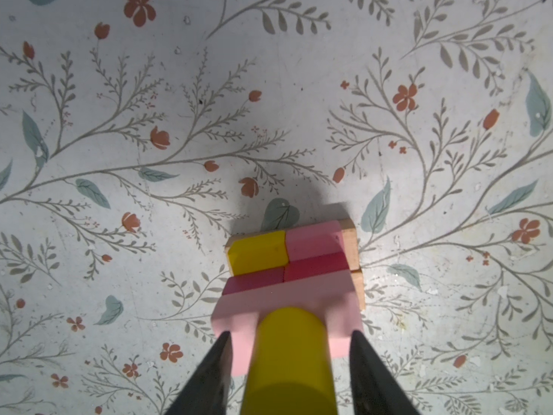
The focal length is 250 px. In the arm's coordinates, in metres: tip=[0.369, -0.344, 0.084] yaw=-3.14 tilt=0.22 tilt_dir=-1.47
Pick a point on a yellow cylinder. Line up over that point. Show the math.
Yellow cylinder: at (290, 385)
Spot straight below the gripper: (287, 348)
Error right in the picture ≈ 0.001 m
Error up in the picture ≈ 0.008 m (measured in the arm's xy plane; from this camera angle, the point appears below the landing spot)
Picture right, in the arm's axes = (cos(yaw), sin(yaw)) = (cos(-3.14), sin(-3.14)) = (-1.000, -0.002)
Picture up, in the arm's axes = (-sin(yaw), cos(yaw)) = (0.002, -1.000)
Move = error right * picture right + error up * picture up = 0.001 * (-1.000, -0.002) + 0.008 * (0.002, -1.000) = (-0.001, -0.008) m
New position = tip + move = (0.369, -0.344) + (-0.001, -0.008) = (0.368, -0.352) m
Distance to move = sqrt((-0.001)^2 + (-0.008)^2) = 0.008 m
Lined up already (within 0.02 m)? 0.008 < 0.02, so yes
